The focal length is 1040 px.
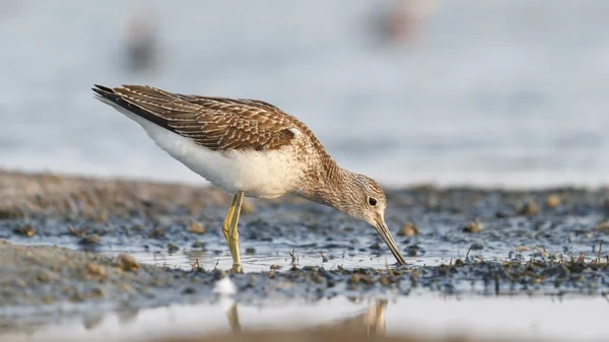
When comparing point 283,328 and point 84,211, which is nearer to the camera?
point 283,328

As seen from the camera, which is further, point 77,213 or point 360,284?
point 77,213

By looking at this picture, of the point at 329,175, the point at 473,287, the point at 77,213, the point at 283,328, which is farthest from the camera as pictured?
the point at 77,213

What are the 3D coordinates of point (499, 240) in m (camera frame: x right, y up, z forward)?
(2.00, -0.71, 10.70)

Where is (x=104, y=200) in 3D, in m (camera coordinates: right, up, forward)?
(-2.46, -0.36, 12.79)

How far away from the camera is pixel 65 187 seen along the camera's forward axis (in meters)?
12.8

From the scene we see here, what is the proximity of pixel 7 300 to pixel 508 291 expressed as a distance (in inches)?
147

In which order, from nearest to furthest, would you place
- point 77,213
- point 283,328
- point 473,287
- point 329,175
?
point 283,328, point 473,287, point 329,175, point 77,213

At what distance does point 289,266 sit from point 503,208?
14.6 feet

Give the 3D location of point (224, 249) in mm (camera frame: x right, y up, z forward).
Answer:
(-805, -790, 10547)

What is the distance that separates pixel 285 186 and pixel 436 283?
206 cm

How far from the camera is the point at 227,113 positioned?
9.77m

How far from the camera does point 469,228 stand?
11.1 m

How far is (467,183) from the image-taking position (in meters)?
14.9

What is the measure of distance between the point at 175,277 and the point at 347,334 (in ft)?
6.23

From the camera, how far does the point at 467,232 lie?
11.1m

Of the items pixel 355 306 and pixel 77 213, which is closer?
pixel 355 306

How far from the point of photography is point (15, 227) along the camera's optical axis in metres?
11.1

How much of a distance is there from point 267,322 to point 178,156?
3078 mm

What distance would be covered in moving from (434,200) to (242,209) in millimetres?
2580

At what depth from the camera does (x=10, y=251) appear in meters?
7.84

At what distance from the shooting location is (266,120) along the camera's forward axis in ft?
31.8

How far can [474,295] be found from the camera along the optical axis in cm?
798
